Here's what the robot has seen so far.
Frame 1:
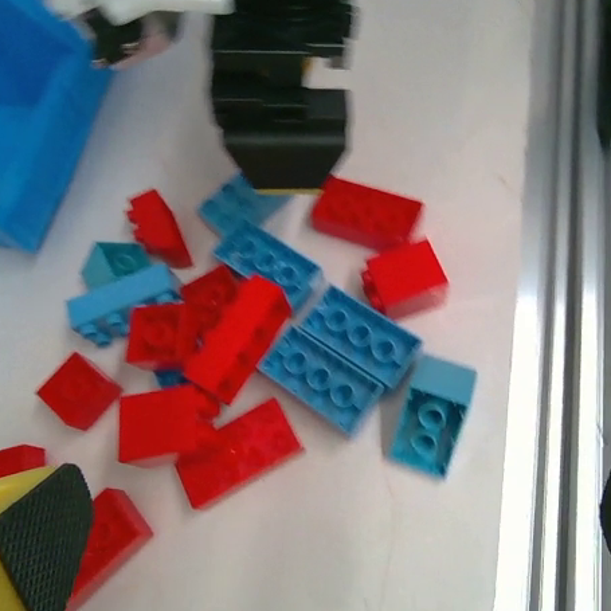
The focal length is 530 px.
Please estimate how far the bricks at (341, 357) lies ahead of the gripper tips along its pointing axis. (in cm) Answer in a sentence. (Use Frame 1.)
The approach-axis offset between the TCP and the bricks at (341, 357) is 17.7cm.

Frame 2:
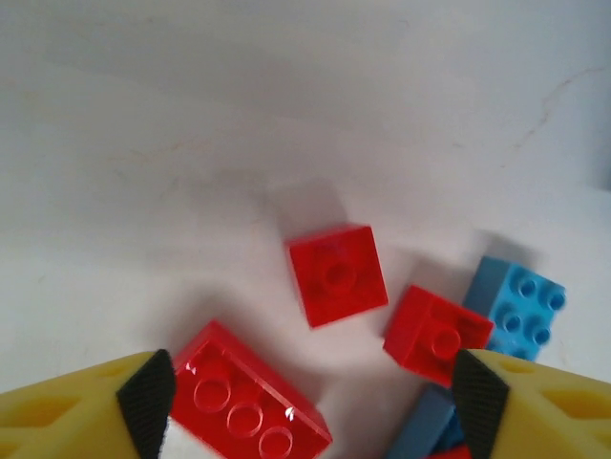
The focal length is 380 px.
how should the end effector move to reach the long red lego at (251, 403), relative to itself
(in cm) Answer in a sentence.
The fingertips will meet the long red lego at (251, 403) after a gripper-frame move of 2.1cm left, 4.2cm down and 2.4cm forward.

